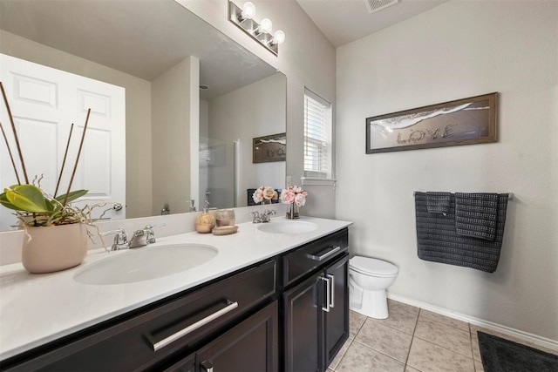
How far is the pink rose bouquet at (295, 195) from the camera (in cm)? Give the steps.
Endpoints: (281, 192), (306, 198)
Physical span ~ 20.4 cm
Span in the image = sqrt((306 - 281)**2 + (198 - 192)**2) = 26 px
Focal length ~ 210 px
Distance from the camera = focal length * physical span / span in the image = 210 * 20.4 / 26 = 164.8 cm
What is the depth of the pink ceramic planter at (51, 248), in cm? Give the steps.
Endpoints: (21, 249), (87, 249)
Physical span ~ 19.9 cm
Span in the image = 87 - 21 = 66 px
Distance from the camera = focal length * physical span / span in the image = 210 * 19.9 / 66 = 63.3 cm
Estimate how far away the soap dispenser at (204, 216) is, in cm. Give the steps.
Endpoints: (212, 208), (199, 233)
Physical span ~ 15.6 cm
Span in the image = sqrt((212 - 199)**2 + (233 - 208)**2) = 28 px
Distance from the camera = focal length * physical span / span in the image = 210 * 15.6 / 28 = 117.0 cm
